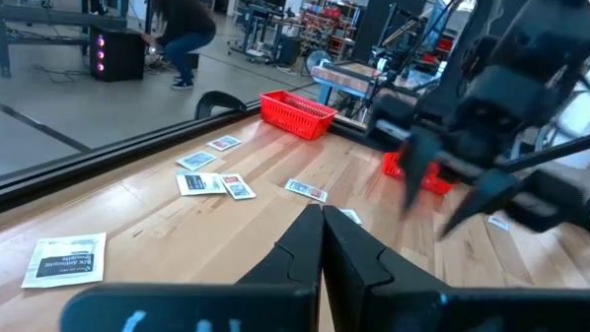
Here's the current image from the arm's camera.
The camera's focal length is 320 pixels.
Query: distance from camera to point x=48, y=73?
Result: 104.8 inches
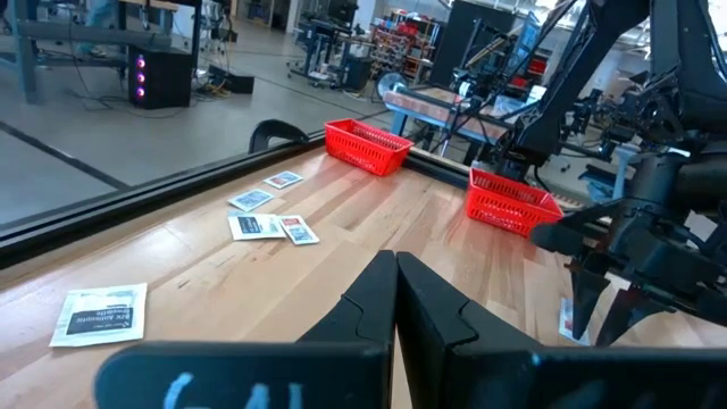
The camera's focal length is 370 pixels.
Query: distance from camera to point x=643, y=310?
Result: 13.8 inches
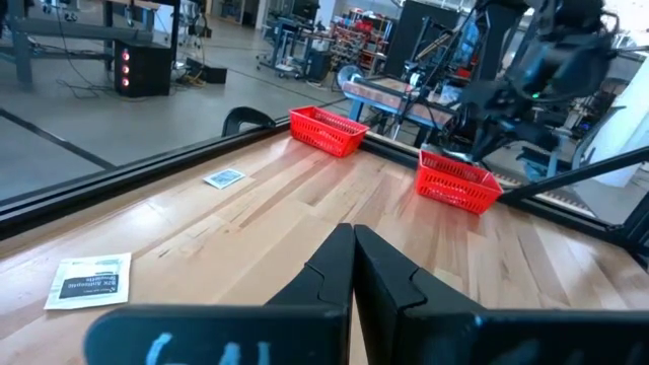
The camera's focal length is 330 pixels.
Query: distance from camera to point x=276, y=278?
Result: 12.9 inches
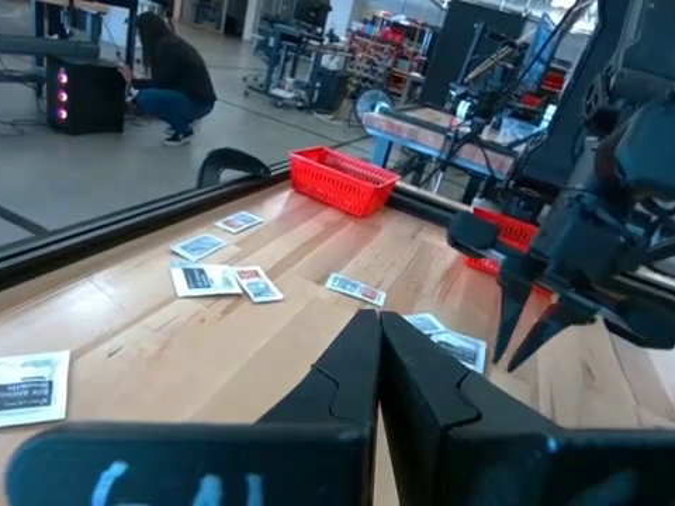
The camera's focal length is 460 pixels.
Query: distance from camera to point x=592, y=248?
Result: 12.9 inches
